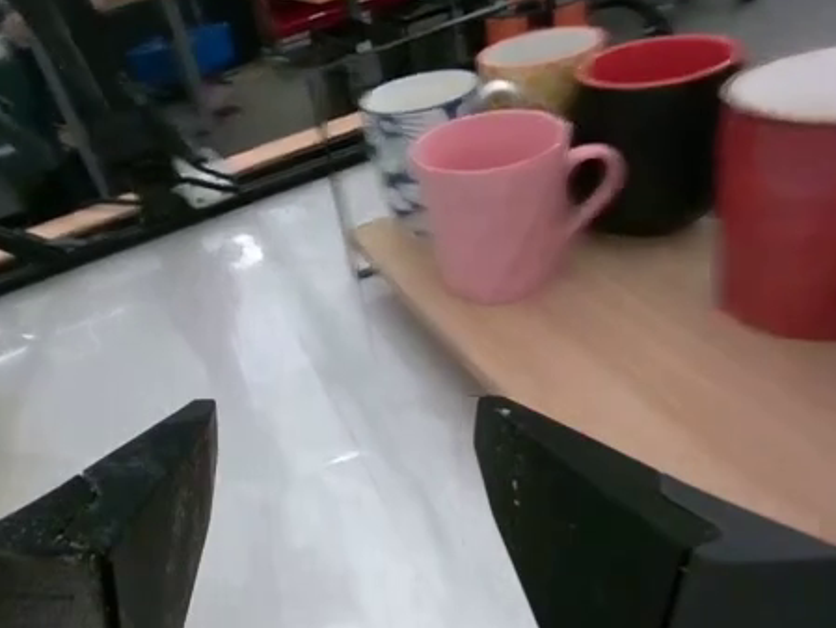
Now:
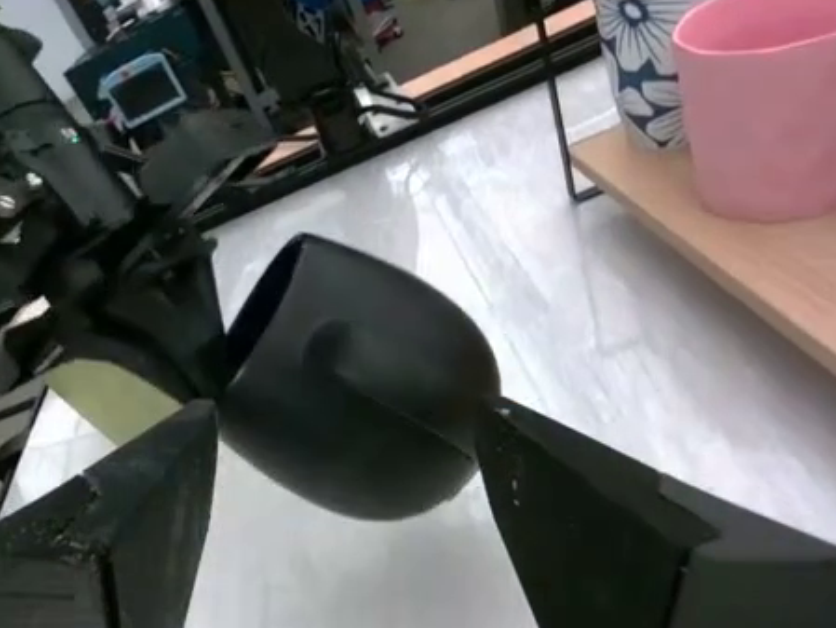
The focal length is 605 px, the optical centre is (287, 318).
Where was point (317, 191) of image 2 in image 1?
[133, 255]
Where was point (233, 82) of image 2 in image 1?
[68, 137]
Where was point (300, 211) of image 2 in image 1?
[115, 275]
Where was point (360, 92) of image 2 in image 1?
[177, 164]
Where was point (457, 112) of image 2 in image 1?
[265, 191]
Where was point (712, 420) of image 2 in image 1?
[448, 469]
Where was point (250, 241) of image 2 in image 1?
[61, 302]
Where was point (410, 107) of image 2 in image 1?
[227, 182]
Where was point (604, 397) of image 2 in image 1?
[368, 452]
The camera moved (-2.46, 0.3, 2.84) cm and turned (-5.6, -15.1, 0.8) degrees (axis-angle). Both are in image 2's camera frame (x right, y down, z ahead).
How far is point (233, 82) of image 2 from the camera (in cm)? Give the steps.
Match in image 1: (68, 137)
Lens distortion: small
With the camera's turn undone = (68, 137) rotated by (5.6, 15.1, -0.8) degrees = (229, 85)
Parallax in x = 229 - 233 = -4 px, too small to triangulate
Depth by eye ≈ 281.0 cm
